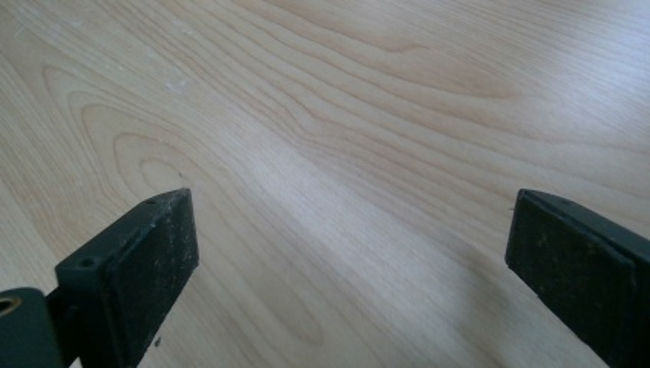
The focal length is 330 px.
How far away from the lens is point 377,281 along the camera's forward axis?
110 mm

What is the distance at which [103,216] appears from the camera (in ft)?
0.43

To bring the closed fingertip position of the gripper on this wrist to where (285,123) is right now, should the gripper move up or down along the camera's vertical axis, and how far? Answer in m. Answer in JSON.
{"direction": "up", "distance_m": 0.033}

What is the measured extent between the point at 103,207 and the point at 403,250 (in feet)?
0.39

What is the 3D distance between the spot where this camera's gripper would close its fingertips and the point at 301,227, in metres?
0.02

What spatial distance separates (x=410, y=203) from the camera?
12.2 centimetres

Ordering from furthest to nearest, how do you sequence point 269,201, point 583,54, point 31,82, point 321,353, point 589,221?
point 31,82
point 583,54
point 269,201
point 321,353
point 589,221

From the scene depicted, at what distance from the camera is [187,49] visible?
0.18 m

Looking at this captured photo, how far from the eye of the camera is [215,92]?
159 mm

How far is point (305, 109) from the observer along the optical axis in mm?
149

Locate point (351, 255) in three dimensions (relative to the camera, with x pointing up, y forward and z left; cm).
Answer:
(-2.5, 11.5, -0.9)

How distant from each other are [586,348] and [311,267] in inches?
3.32

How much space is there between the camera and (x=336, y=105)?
14.9cm

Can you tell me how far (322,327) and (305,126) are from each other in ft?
0.26

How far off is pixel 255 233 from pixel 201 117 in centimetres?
6.5

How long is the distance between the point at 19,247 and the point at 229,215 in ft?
0.27

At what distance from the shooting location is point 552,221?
76 mm

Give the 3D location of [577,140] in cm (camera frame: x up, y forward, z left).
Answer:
(1.7, 12.9, -9.8)

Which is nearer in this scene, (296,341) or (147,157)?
(296,341)

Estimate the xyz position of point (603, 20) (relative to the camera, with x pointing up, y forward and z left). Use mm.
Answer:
(79, 160, -135)

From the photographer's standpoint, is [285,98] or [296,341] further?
[285,98]

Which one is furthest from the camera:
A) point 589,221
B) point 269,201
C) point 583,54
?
point 583,54

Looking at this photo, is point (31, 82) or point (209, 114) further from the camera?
point (31, 82)

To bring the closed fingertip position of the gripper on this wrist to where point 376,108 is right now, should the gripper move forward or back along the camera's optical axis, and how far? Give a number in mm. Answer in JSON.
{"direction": "forward", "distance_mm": 33}

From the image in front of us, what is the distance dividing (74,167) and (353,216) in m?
0.12

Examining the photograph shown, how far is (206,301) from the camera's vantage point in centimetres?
11.1

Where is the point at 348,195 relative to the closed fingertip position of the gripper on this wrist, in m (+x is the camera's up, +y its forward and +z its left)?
(0.002, 0.014, 0.000)
